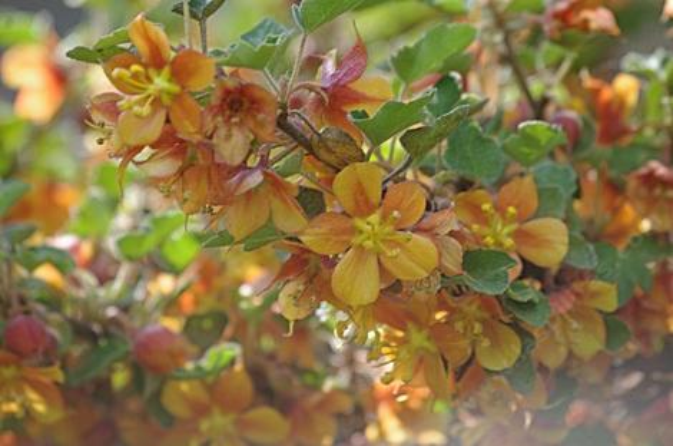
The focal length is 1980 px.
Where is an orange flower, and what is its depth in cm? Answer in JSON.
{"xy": [371, 234], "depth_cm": 50.7}
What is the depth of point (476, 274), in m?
0.510
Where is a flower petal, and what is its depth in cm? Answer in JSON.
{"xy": [357, 277], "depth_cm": 49.9}
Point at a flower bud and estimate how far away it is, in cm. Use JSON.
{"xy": [161, 349], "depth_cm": 61.9}
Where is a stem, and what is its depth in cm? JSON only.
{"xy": [295, 68], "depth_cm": 49.4}
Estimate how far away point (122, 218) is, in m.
0.725
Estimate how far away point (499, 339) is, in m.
0.535
